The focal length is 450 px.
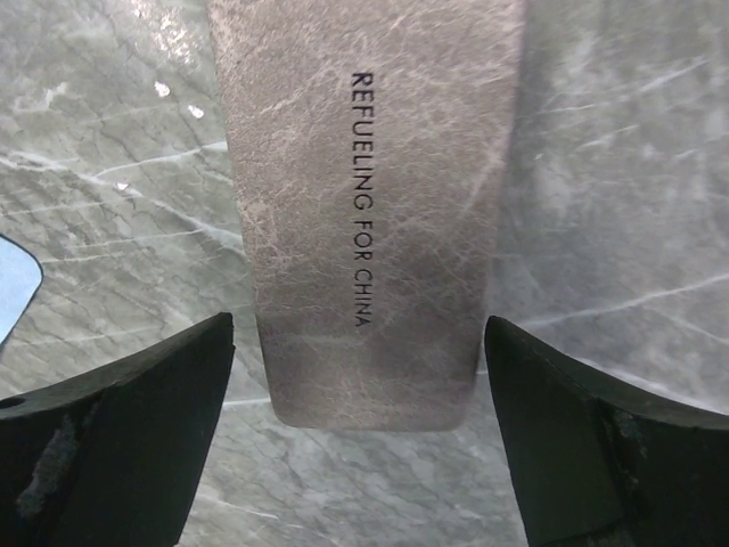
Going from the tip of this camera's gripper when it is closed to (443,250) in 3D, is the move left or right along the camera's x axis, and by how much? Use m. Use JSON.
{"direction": "right", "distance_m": 0.023}

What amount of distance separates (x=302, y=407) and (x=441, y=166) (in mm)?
88

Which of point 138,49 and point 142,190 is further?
point 142,190

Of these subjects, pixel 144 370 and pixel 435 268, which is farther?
pixel 435 268

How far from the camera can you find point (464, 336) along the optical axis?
128 mm

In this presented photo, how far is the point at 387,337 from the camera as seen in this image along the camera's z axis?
129 mm

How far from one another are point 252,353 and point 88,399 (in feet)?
0.330

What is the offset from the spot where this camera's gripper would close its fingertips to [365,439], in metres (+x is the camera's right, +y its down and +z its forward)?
(0.002, 0.057, 0.052)

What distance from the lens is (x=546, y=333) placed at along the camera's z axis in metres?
0.169

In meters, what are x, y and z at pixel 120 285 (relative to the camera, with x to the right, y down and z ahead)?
(-0.093, 0.005, 0.163)

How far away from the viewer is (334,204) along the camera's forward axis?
0.109 meters

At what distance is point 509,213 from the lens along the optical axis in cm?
14.6

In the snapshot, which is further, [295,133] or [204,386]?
[204,386]

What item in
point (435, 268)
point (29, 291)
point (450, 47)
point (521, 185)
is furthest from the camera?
point (29, 291)

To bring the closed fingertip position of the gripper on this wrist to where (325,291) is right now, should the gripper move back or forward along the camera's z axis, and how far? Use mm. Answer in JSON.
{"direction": "back", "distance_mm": 28}

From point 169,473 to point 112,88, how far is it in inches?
4.23

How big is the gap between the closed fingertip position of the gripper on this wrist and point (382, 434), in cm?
7.5

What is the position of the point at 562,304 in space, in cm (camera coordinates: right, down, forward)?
(6.9, 1.2, 16.3)

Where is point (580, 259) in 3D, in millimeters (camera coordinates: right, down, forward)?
(71, -4, 153)

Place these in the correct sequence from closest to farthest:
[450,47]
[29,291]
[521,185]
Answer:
[450,47]
[521,185]
[29,291]

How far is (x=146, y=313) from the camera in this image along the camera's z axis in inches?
6.67

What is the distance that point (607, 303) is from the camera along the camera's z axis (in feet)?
0.532

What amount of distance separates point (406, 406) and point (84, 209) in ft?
0.408

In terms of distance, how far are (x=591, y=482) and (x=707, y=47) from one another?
0.391 feet

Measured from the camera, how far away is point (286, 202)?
4.30 inches

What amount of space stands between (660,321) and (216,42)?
0.171 meters

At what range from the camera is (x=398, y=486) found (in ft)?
0.712
